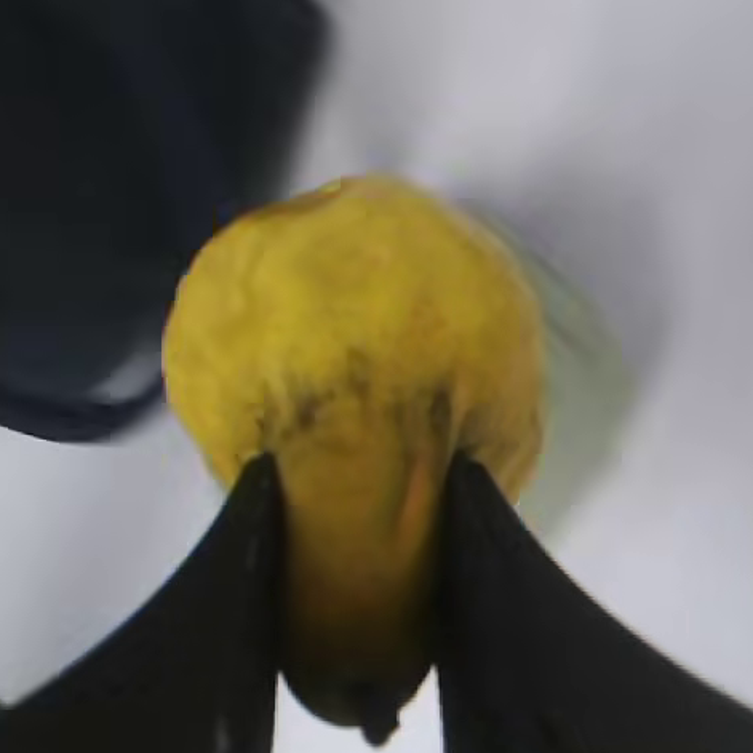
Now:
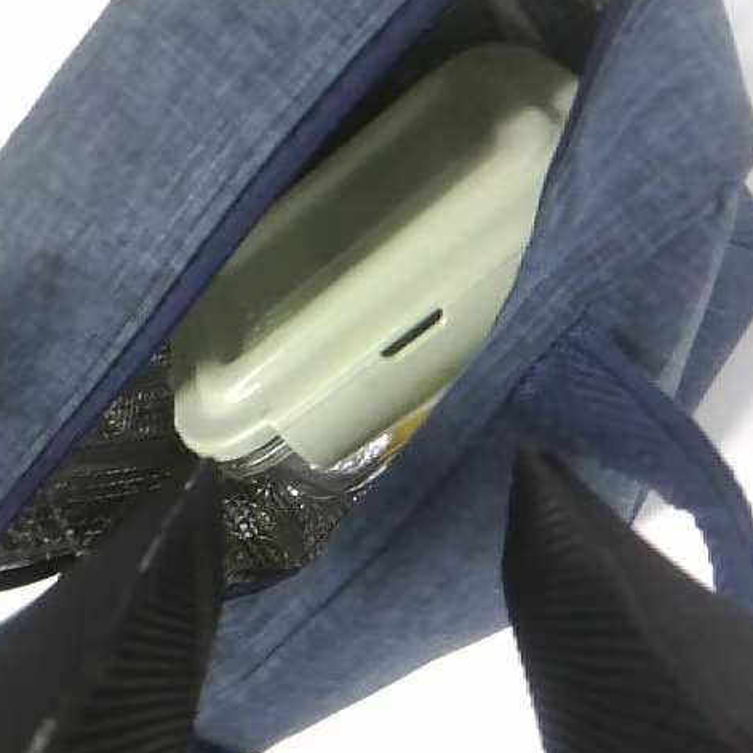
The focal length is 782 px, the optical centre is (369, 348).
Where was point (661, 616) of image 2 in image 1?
on the gripper
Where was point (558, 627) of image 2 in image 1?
on the gripper
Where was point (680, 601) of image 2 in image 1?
on the gripper
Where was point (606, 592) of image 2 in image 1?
on the gripper
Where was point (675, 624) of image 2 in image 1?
on the gripper
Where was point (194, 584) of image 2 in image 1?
on the gripper
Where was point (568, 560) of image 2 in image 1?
on the gripper
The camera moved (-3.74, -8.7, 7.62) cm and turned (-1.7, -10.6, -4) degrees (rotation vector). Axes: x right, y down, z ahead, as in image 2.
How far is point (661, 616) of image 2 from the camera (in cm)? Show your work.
Match in image 1: it moves with the camera, so can't triangulate
Depth: about 7.7 cm
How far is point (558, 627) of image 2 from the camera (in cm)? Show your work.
Match in image 1: it moves with the camera, so can't triangulate
Depth: about 9.6 cm
